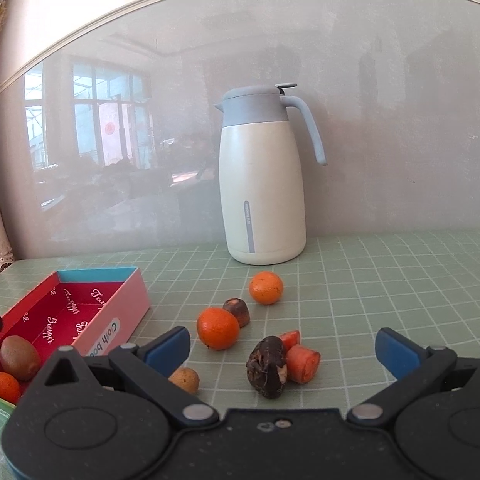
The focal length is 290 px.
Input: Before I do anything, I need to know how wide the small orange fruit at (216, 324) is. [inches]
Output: Approximately 1.7 inches.
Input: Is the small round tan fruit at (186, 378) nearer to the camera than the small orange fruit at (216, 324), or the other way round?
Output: The small round tan fruit.
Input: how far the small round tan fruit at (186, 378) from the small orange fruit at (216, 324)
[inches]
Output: Approximately 2.4 inches.
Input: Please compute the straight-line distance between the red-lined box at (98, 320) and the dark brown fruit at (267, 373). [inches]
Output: Approximately 6.8 inches.
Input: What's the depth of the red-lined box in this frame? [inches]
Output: Approximately 9.2 inches.
